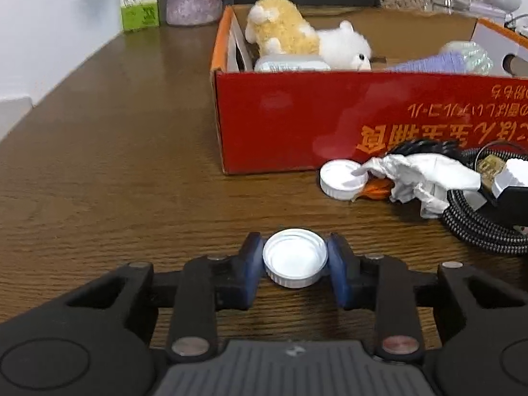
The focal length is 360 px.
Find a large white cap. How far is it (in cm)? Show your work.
Pixel: (295, 255)
Endpoints: (294, 228), (294, 288)
Apparent size = 288 - 228 = 60 px
Physical size ≈ 2.8 cm
Distance = focal length * physical size / apparent size = 360 * 2.8 / 60 = 16.8 cm
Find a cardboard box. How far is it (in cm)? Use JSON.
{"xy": [276, 121], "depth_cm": 21.2}
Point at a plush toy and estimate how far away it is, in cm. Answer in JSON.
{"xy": [276, 25], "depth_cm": 33.5}
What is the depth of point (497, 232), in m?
0.173
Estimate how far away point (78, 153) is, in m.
0.254
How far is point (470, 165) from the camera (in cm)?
21.7
